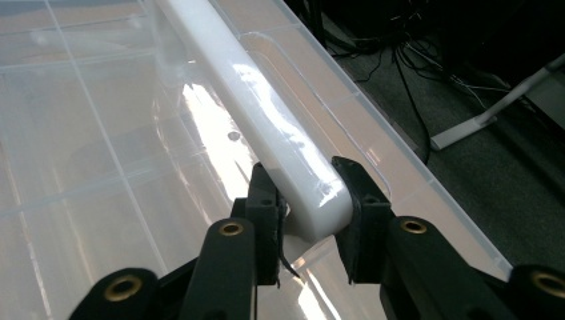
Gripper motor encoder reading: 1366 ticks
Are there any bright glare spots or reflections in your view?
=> Yes, on the shiny plastic surfaces
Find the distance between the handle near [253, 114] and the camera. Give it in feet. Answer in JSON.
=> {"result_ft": 0.3}
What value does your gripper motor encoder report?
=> 1366 ticks
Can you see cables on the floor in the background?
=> Yes
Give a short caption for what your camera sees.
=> Black gripper grasping a white handle
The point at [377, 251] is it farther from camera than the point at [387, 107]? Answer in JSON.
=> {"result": false}
